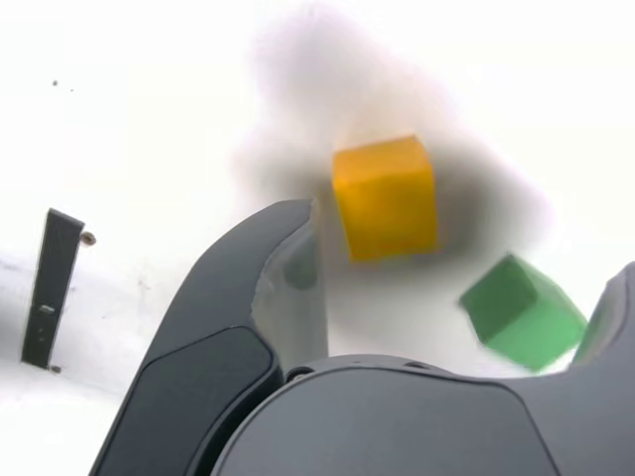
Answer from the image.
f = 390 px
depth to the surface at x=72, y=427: 33 centimeters
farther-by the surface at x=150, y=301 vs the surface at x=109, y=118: 6 centimeters
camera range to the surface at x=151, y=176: 20 centimeters
